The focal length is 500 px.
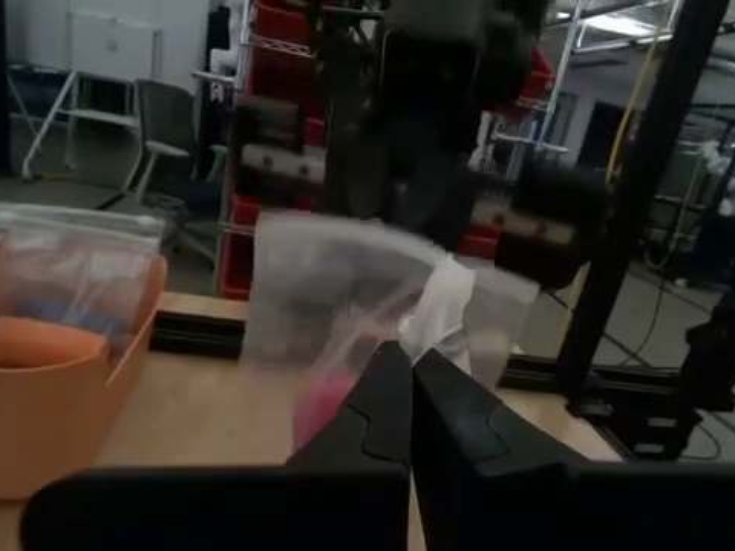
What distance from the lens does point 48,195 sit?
378.9 cm

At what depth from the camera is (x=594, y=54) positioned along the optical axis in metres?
4.478

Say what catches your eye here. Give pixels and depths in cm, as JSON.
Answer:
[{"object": "small orange roll", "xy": [40, 340], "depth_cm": 47.1}]

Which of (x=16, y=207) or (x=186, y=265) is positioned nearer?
(x=16, y=207)

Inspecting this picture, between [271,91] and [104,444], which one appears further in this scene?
[271,91]

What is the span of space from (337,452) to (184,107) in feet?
11.125

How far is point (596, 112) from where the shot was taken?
4616 millimetres

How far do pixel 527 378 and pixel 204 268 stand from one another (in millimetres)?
2631

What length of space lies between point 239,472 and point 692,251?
580.9 centimetres

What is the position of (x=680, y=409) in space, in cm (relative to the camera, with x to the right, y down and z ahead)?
(45.9, 19.7, 72.3)

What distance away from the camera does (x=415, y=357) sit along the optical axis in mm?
98

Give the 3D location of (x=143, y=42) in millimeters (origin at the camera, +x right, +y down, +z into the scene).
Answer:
(-1925, -2003, 4218)

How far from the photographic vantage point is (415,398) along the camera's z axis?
83 millimetres

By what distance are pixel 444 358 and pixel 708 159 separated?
5489 mm

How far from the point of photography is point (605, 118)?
182.23 inches

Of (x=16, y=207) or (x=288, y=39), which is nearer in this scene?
(x=16, y=207)

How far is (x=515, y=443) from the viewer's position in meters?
0.063

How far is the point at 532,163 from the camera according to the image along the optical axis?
0.761 feet
